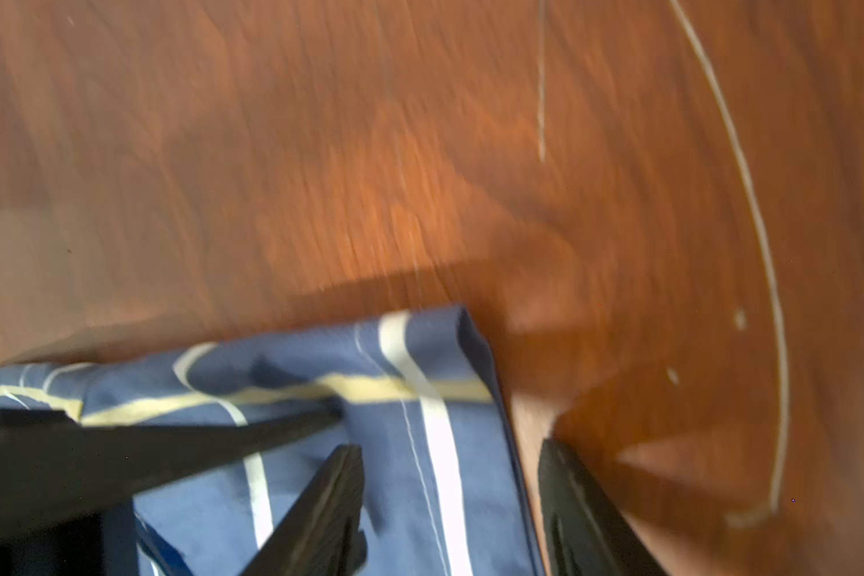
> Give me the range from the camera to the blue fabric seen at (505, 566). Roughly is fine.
10 centimetres
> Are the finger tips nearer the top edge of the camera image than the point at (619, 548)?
yes
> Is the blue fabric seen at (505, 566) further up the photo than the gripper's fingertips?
no
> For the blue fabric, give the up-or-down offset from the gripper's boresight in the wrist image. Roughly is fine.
down by 3 centimetres
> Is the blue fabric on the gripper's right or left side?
right
